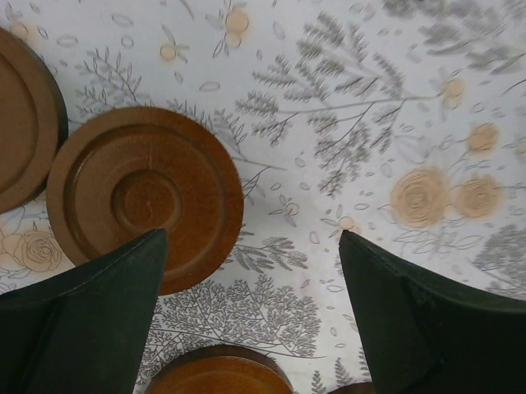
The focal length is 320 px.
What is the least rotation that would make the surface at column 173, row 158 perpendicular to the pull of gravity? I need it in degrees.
3°
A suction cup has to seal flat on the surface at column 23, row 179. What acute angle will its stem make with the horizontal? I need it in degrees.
81°
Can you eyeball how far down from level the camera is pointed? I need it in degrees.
79°
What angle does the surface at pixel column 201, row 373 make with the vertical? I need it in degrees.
86°
